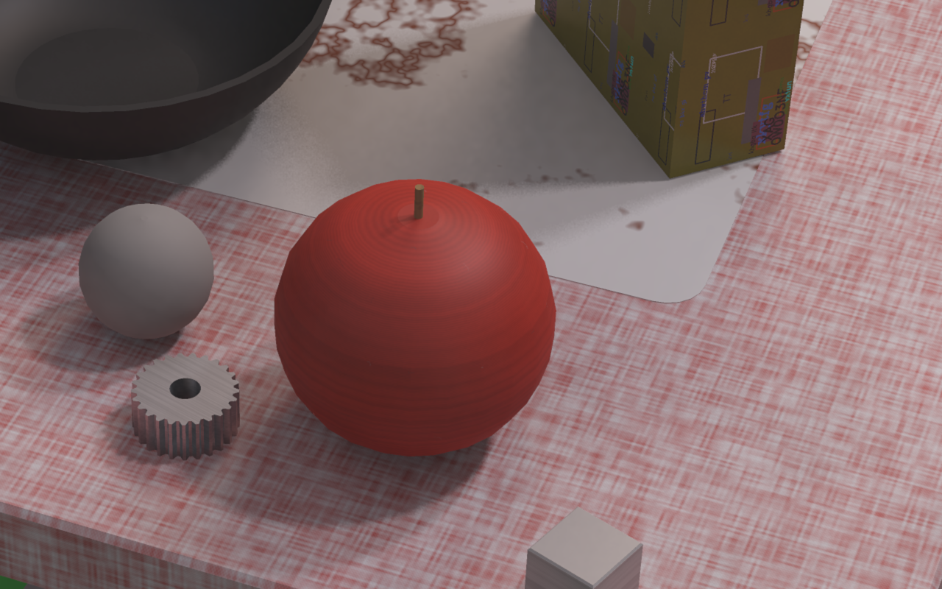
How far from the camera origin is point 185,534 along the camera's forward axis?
0.845 m

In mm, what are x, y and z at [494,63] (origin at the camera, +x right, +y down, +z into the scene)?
(8, -77, 1020)

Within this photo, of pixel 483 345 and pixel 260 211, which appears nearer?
pixel 483 345

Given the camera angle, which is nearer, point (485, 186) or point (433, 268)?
point (433, 268)

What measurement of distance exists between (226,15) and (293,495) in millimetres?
220

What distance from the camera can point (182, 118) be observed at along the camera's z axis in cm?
92.6

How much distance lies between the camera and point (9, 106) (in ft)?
3.007

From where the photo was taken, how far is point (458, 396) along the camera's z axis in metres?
0.832

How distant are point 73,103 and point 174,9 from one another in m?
0.058

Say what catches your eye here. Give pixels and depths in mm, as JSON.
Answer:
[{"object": "ball", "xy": [146, 271], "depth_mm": 880}]

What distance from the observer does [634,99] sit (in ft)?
3.230

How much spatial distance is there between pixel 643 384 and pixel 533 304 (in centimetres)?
7.2

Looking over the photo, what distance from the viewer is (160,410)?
33.99 inches

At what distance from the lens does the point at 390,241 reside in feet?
2.732

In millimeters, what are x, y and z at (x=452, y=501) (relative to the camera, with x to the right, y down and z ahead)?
(-5, 58, 859)

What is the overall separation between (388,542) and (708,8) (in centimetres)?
20.4

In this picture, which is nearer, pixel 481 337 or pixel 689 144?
pixel 481 337

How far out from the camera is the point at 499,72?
101.7 cm
